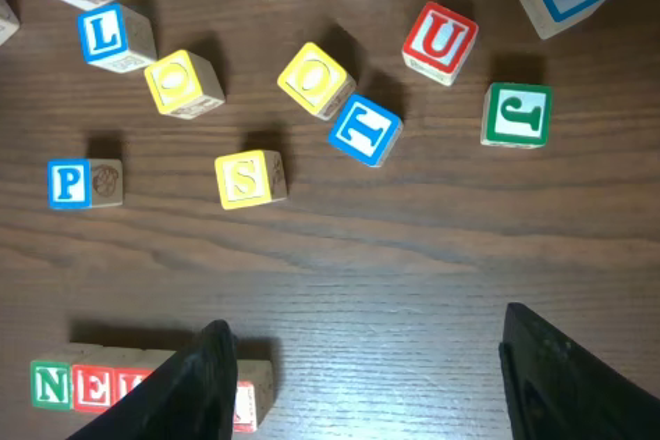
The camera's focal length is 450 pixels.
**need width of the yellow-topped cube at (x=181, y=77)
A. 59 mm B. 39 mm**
B

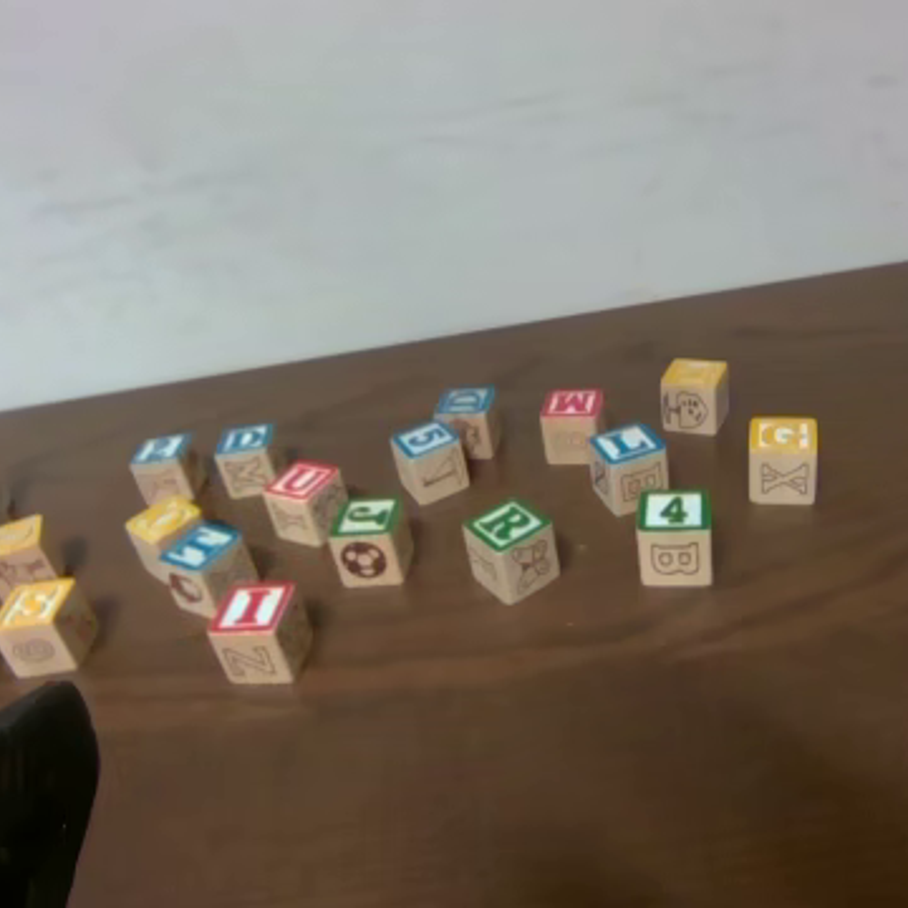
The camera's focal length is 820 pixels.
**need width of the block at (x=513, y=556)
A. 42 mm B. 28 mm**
A

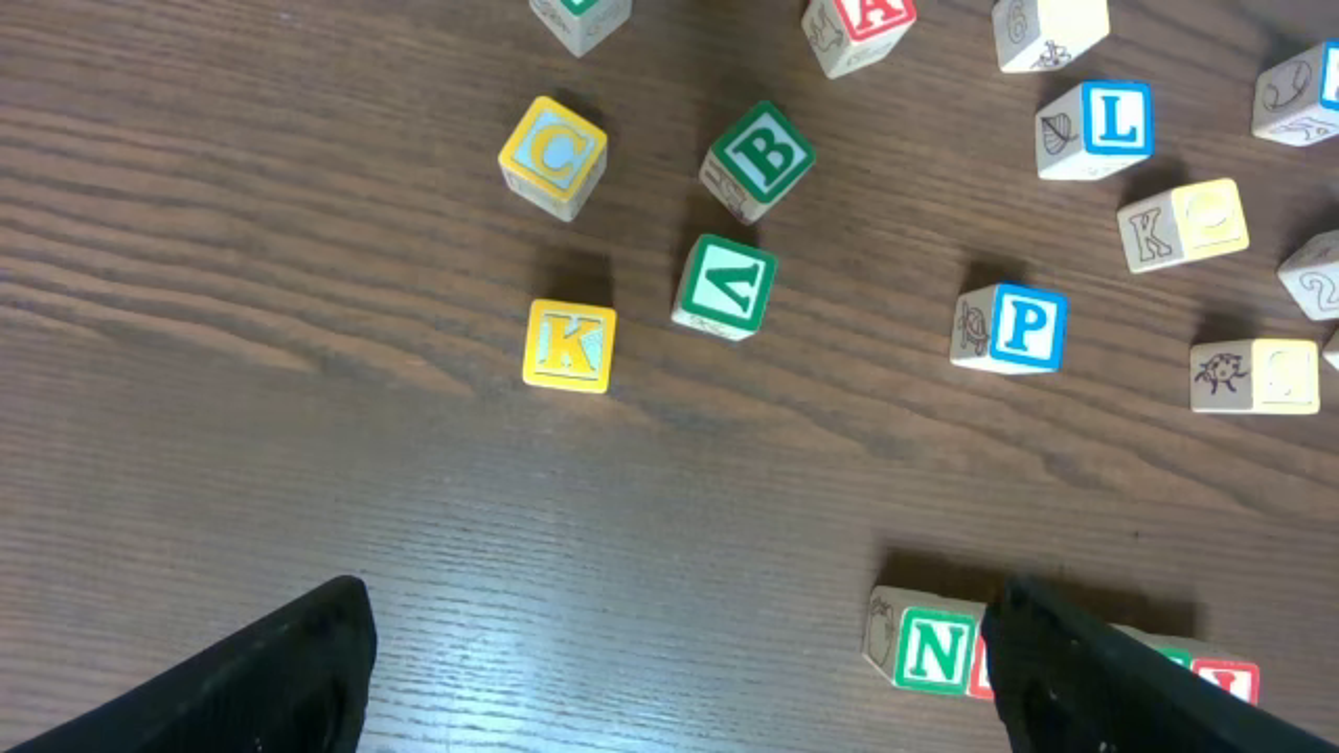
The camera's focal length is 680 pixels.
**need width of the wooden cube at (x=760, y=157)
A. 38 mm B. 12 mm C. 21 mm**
A

